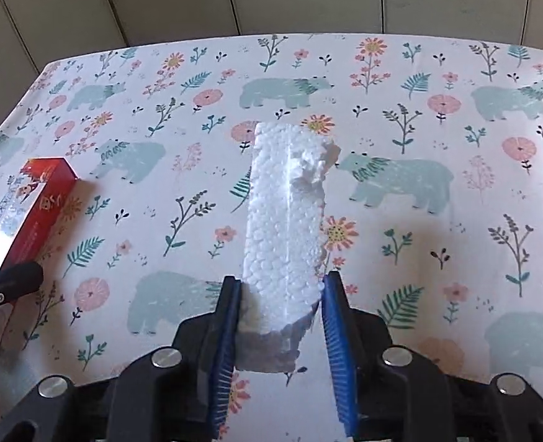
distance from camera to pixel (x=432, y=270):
16 centimetres
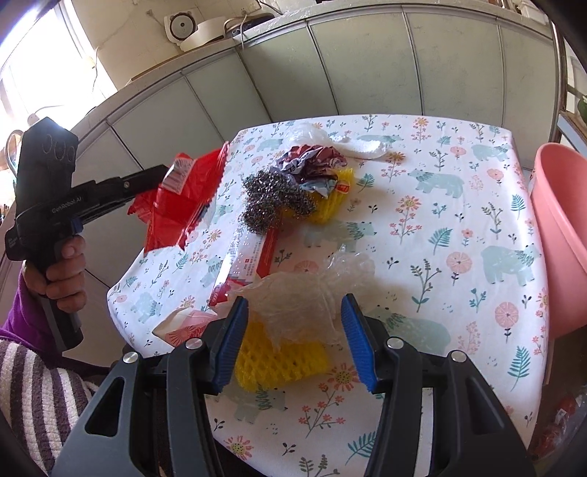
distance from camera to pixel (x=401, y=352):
7 centimetres
